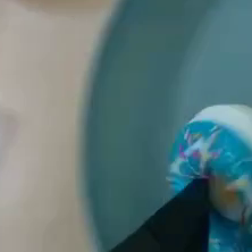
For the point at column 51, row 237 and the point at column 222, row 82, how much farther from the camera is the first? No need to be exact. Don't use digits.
Two inches

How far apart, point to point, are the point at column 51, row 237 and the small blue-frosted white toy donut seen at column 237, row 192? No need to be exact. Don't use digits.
Five inches

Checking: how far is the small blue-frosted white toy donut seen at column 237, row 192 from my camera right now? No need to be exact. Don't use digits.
Three inches

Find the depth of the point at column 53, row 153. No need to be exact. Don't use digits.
Seven inches

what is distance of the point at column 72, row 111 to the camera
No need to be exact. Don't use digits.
Seven inches

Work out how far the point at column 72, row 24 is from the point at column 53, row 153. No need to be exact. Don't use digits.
Two inches

